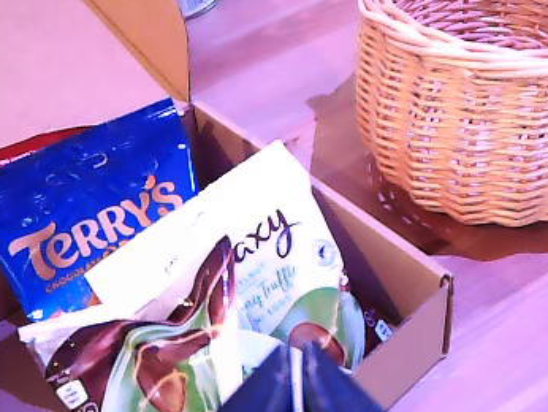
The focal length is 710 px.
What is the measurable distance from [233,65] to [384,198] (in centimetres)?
19.3

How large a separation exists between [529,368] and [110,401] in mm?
204

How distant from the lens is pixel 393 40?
36.8 cm

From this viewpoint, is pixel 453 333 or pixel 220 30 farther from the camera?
pixel 220 30

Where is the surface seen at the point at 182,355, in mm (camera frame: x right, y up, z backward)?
(-37, -61, -291)

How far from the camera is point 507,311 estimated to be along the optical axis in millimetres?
382

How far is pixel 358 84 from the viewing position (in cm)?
42.3

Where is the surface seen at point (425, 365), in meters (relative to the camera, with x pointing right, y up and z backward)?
(0.074, -0.078, -0.353)

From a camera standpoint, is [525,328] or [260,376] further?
[525,328]

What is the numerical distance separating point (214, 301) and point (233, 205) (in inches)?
2.74

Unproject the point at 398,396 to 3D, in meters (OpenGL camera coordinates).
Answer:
(0.060, -0.093, -0.348)

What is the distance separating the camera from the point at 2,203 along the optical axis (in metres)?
0.322

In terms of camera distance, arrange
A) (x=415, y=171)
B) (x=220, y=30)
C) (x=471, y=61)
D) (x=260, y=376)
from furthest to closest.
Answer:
(x=220, y=30)
(x=415, y=171)
(x=471, y=61)
(x=260, y=376)

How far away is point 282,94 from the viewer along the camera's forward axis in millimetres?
541

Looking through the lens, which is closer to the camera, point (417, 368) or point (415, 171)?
point (417, 368)

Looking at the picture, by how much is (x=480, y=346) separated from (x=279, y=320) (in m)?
0.111

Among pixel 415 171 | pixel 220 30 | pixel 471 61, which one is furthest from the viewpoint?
pixel 220 30

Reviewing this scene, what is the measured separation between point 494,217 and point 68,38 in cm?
28.0

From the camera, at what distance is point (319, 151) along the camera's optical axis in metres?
0.491

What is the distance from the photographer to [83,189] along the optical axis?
341 mm

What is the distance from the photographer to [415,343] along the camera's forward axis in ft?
1.072

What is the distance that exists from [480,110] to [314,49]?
0.800 feet

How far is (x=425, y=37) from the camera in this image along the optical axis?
35.5 centimetres
